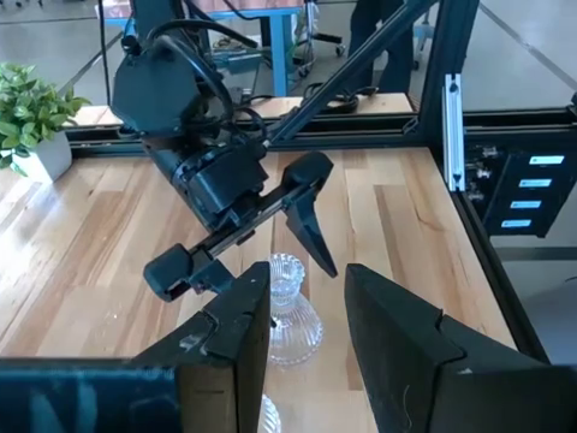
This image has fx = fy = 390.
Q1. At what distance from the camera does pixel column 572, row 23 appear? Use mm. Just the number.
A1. 3194

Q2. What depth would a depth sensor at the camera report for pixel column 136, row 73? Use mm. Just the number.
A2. 287

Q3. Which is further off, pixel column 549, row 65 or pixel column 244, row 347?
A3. pixel column 549, row 65

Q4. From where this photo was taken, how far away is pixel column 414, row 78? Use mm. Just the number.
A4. 2653

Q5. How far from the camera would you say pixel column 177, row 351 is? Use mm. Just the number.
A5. 59

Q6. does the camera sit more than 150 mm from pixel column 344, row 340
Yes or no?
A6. Yes.

